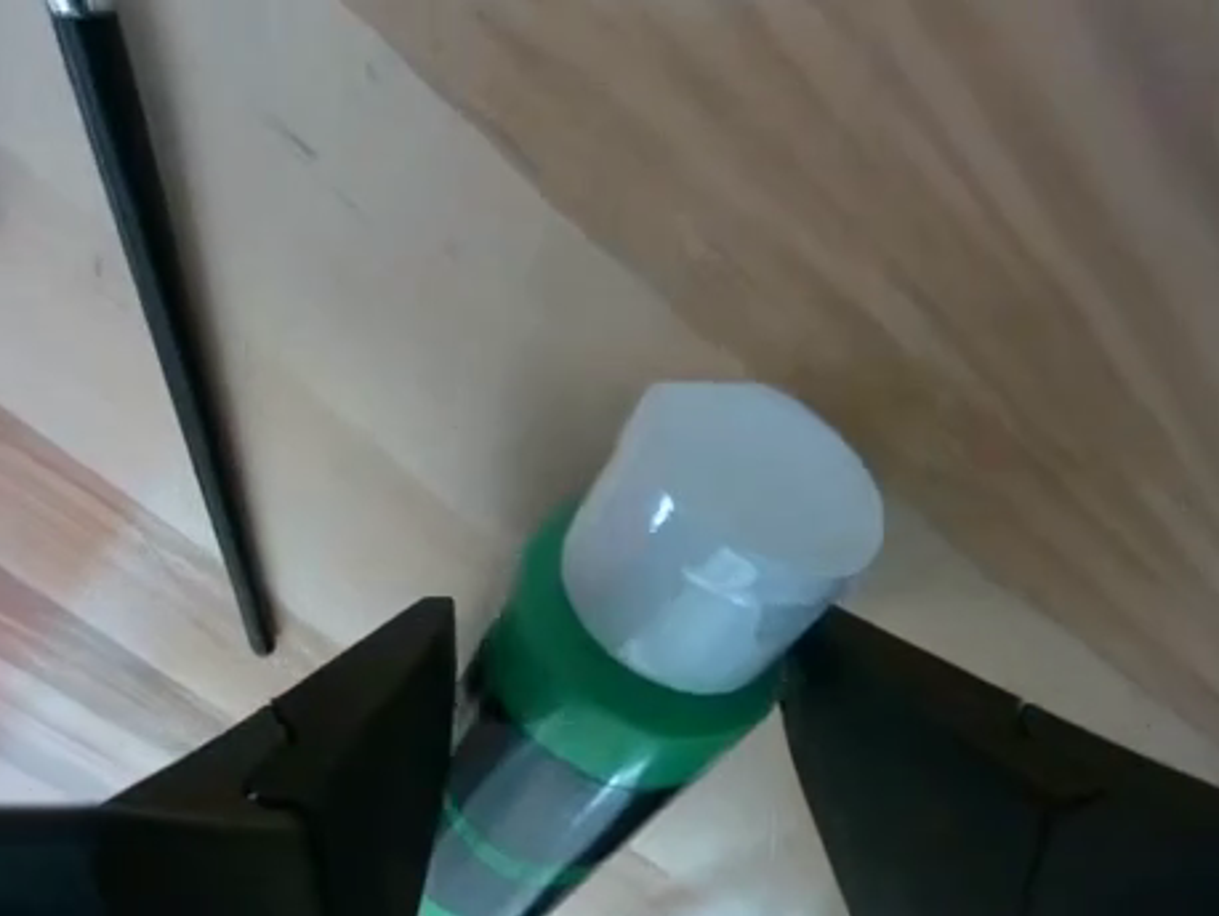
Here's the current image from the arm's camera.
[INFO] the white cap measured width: 0.032 meters.
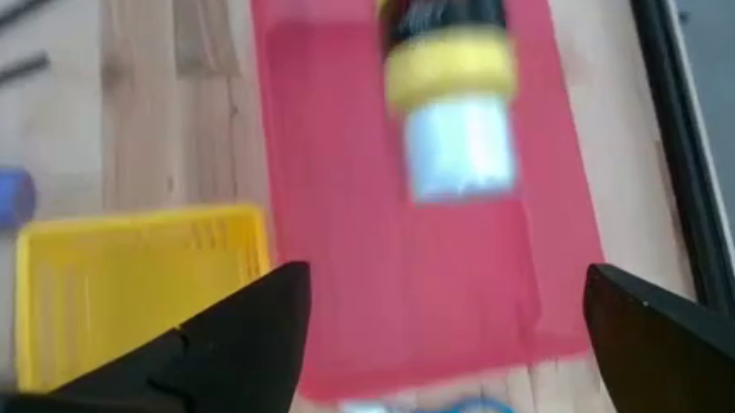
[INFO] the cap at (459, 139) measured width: 0.026 meters.
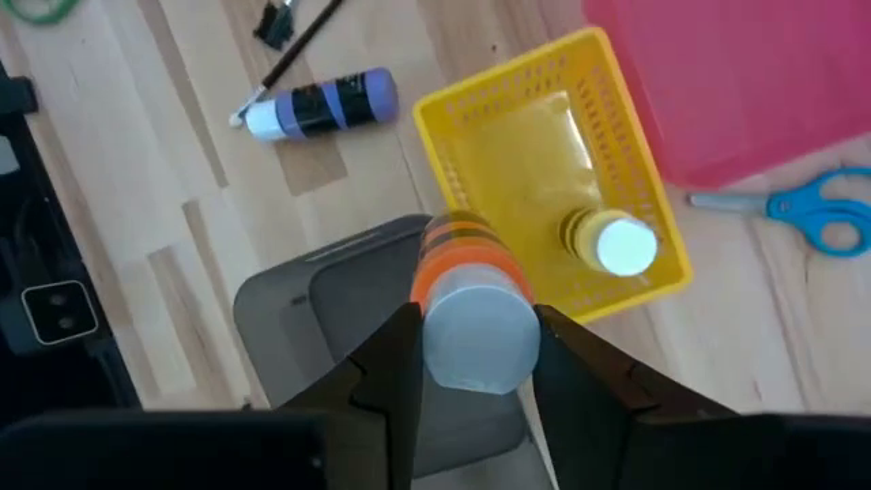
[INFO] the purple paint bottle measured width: 0.030 meters.
